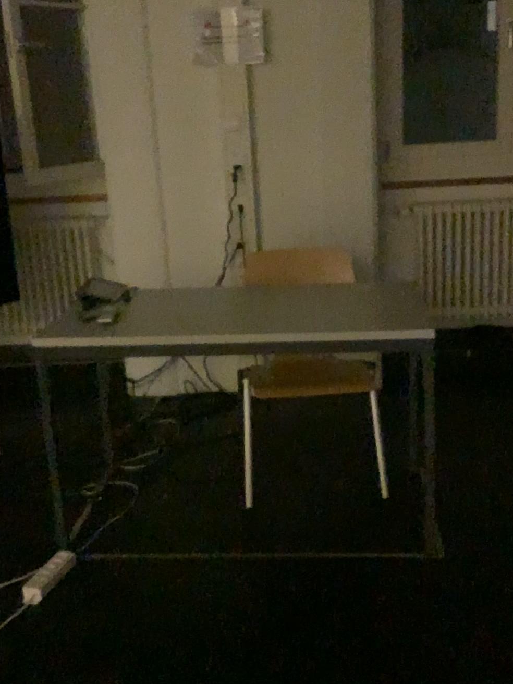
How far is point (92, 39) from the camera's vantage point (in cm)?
357

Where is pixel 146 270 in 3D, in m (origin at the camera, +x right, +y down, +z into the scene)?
(-0.50, -0.33, 3.82)

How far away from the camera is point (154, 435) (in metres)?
3.61

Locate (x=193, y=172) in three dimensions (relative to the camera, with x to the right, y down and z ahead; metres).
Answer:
(-0.28, -0.76, 3.73)

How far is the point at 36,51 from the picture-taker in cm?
409

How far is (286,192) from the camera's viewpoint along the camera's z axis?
12.2 feet

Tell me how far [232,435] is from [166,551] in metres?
0.91

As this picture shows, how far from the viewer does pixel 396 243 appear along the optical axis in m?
4.25

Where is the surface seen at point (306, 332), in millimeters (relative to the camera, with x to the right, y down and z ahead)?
(151, -27, 2508)

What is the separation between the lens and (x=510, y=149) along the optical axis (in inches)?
161

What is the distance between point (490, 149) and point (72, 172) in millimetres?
2106

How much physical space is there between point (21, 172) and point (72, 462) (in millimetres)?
1695

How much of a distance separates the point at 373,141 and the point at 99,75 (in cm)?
123

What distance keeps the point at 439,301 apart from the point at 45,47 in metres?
2.34

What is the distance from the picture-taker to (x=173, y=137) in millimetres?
3680

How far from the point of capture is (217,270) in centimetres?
378

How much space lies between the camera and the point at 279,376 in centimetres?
294
